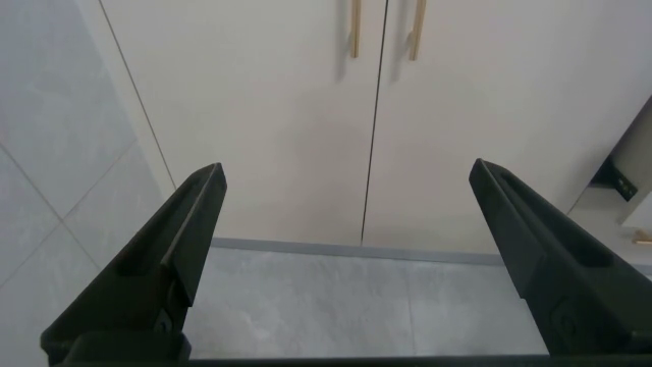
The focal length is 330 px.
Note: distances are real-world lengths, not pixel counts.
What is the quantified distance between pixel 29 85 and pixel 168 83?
0.177 metres

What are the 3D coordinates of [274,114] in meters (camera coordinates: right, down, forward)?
(-0.080, -0.126, 0.561)

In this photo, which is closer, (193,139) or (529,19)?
(529,19)

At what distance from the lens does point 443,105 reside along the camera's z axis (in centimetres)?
51.8

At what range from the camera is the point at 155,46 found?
50.2 centimetres

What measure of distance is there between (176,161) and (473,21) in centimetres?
55.9

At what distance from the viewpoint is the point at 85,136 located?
505 mm

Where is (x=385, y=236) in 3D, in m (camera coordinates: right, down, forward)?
(0.142, 0.105, 0.743)

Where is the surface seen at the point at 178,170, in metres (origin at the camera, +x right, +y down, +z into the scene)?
(-0.289, -0.037, 0.669)

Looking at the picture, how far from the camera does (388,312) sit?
2.520 ft

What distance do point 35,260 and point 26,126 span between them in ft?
0.573

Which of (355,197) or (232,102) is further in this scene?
(355,197)

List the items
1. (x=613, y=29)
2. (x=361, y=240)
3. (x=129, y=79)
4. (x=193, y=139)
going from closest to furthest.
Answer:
(x=613, y=29) → (x=129, y=79) → (x=193, y=139) → (x=361, y=240)

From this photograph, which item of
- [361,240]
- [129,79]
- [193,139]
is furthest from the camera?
[361,240]

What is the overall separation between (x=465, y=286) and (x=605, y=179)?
38.0 centimetres

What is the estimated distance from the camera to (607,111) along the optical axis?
1.619ft

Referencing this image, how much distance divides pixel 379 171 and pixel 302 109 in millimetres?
187

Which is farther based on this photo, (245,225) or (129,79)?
(245,225)

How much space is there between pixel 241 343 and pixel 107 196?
41.2 centimetres

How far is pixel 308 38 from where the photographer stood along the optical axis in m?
0.470

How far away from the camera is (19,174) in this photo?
1.352 ft

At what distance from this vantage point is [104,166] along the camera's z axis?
545 mm

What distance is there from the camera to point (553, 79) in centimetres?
47.1
